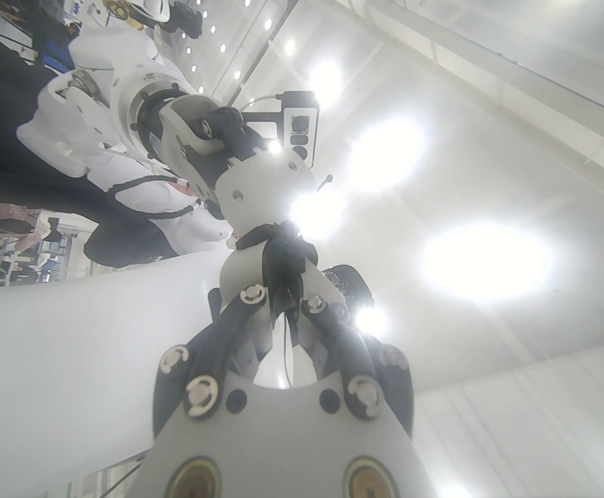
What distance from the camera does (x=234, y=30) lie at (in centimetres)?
591.9

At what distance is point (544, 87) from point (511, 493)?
6675 millimetres

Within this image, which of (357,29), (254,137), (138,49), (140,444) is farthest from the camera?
(357,29)

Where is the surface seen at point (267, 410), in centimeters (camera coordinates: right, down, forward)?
(-1.0, 4.4, 5.9)

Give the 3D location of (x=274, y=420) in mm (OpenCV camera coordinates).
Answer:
(-8, 46, 58)

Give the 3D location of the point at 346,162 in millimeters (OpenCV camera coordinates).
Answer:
(1071, -2123, 5365)

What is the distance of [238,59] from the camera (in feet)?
20.247

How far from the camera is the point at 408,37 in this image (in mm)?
4699

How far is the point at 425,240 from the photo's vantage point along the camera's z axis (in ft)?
15.542

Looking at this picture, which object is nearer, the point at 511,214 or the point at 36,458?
the point at 36,458

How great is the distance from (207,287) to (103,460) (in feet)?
0.626

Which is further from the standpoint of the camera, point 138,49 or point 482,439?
point 482,439

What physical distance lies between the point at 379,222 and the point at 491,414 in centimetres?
417.1

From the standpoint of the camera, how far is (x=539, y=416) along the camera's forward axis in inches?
152.66

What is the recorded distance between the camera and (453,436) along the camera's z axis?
4.598 m

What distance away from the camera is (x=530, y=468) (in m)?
3.853

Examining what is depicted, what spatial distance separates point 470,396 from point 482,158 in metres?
4.637

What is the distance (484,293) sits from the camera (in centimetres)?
442.8

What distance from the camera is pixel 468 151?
4387 millimetres

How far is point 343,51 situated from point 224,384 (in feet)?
24.283

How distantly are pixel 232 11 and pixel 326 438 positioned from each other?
8969mm

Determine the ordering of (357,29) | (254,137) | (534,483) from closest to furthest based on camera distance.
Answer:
(254,137)
(534,483)
(357,29)

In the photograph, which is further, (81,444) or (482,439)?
(482,439)
